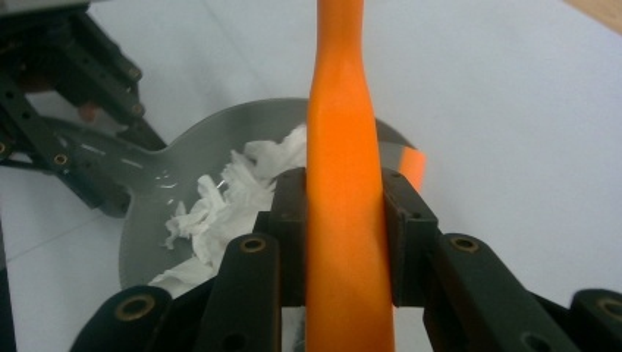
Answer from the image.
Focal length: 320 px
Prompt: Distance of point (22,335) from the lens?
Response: roughly 173 mm

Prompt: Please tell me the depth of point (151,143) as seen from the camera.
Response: roughly 199 mm

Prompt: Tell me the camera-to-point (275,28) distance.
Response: roughly 291 mm

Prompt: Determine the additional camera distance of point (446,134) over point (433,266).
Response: roughly 164 mm

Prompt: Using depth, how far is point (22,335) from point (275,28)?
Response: roughly 280 mm

